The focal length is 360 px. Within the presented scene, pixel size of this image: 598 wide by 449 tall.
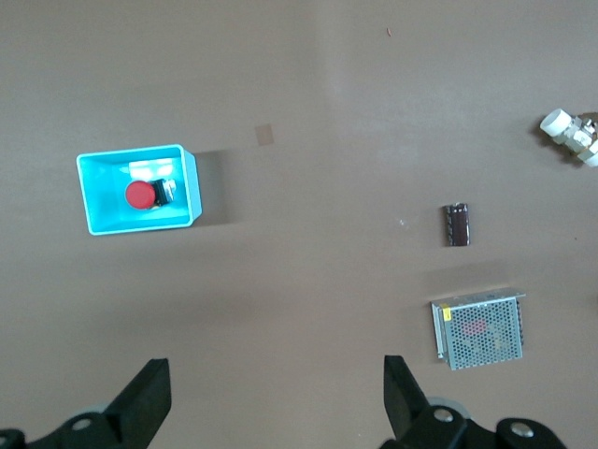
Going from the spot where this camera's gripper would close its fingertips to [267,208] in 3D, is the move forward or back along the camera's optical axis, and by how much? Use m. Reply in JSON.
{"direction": "forward", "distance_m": 0.390}

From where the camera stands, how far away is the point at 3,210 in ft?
1.83

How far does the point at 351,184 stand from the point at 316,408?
1.222ft

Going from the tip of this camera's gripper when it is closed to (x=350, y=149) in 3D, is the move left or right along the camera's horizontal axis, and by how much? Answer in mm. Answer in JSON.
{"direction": "right", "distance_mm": 83}

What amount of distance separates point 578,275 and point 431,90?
0.37 m

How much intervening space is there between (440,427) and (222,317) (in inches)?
20.30

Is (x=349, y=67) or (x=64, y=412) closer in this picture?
(x=349, y=67)

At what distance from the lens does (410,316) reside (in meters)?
0.58

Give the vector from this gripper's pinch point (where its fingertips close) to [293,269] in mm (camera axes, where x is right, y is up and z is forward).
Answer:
(-2, -2, 403)

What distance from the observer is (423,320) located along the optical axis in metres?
0.58

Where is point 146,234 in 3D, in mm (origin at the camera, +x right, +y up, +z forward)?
(-242, -9, 562)

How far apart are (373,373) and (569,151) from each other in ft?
1.50

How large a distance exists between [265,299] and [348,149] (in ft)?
0.87

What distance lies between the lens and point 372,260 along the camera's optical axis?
1.851 feet

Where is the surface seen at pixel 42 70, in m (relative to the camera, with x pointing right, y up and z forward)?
(-0.382, 0.232, 0.529)

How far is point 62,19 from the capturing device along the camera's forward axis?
51.9 cm

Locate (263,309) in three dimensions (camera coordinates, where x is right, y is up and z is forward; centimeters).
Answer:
(-6.0, -12.8, 57.7)

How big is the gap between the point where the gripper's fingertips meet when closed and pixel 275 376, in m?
0.47

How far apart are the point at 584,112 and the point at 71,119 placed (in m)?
0.76

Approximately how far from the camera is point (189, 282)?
0.57 metres

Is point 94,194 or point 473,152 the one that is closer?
point 94,194

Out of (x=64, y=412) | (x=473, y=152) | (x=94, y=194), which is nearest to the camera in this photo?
(x=94, y=194)

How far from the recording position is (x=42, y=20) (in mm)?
519

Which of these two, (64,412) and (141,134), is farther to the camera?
(64,412)

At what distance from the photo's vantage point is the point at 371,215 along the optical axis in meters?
0.55

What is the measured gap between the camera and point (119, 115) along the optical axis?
0.54 metres

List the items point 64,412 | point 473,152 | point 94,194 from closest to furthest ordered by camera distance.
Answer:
1. point 94,194
2. point 473,152
3. point 64,412
